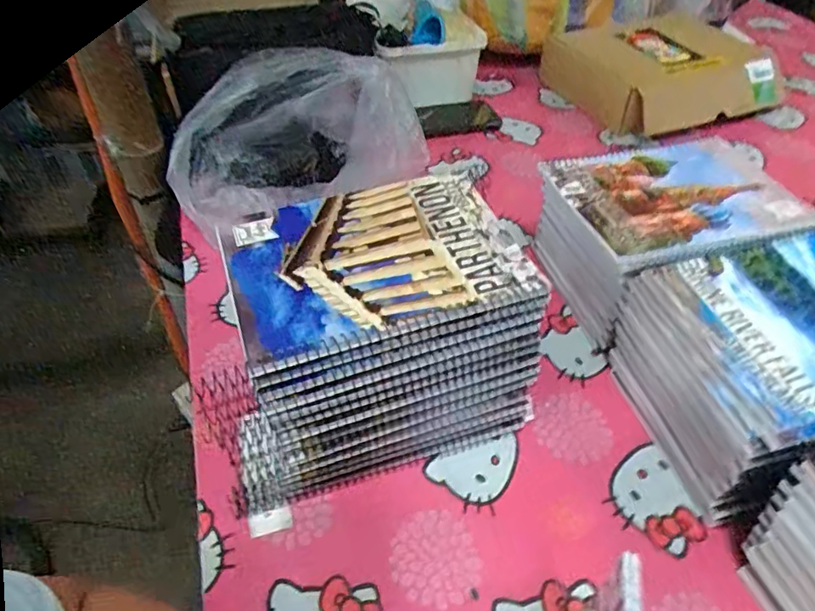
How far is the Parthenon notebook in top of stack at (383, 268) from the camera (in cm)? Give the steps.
Endpoints: (244, 349), (546, 279)
Real span: about 21.7 cm
Apparent span = sqrt((546 - 244)^2 + (349 - 279)^2) = 310 px
Focal length: about 570 px
Depth = focal length * real span / apparent span = 570 * 21.7 / 310 = 39.9 cm
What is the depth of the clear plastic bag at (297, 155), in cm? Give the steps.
Endpoints: (166, 178), (407, 94)
Real span: about 29.7 cm
Apparent span = sqrt((407 - 166)^2 + (178 - 94)^2) = 255 px
Depth = focal length * real span / apparent span = 570 * 29.7 / 255 = 66.4 cm
